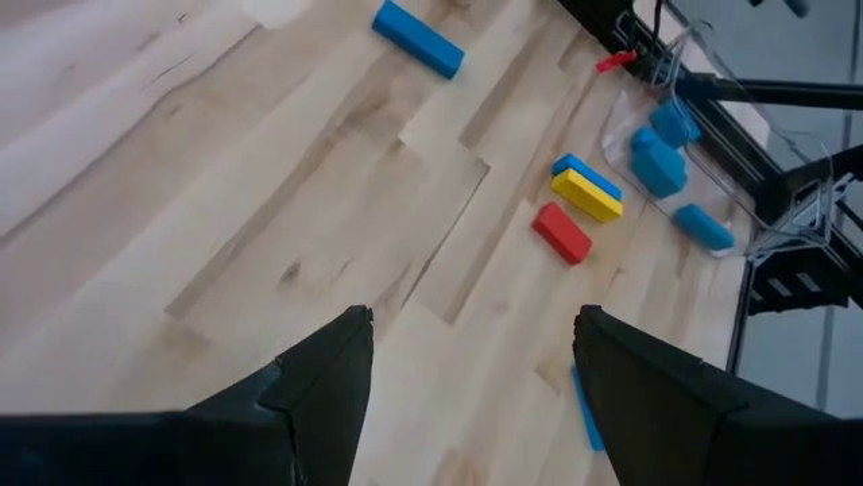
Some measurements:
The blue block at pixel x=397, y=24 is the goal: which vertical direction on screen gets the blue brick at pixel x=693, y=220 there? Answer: Up.
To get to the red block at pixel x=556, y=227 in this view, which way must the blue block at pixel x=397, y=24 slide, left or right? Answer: Right.
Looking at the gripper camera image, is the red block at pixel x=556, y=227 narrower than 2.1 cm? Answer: No.
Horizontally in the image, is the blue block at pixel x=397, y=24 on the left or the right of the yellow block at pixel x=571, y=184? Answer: Left.
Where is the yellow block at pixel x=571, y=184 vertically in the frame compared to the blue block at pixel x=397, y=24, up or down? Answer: Down.
